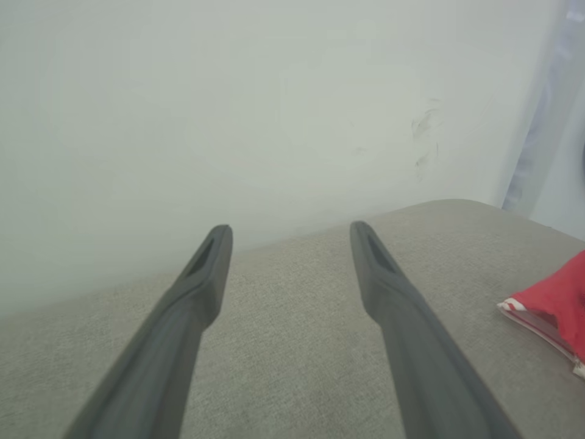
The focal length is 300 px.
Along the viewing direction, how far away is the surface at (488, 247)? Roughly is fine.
0.39 metres
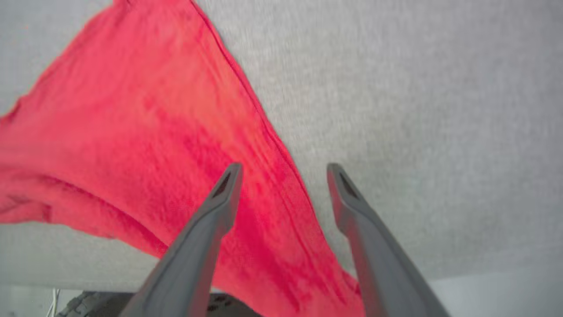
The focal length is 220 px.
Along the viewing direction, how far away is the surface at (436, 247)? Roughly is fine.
0.13 metres
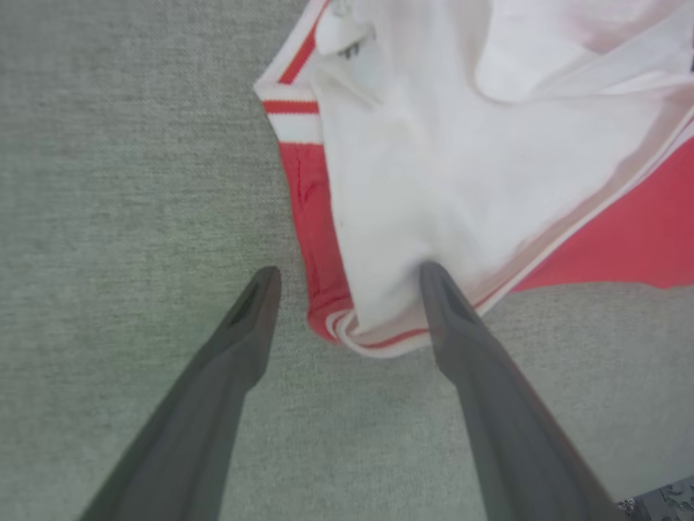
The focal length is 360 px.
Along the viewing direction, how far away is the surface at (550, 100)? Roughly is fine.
0.11 metres
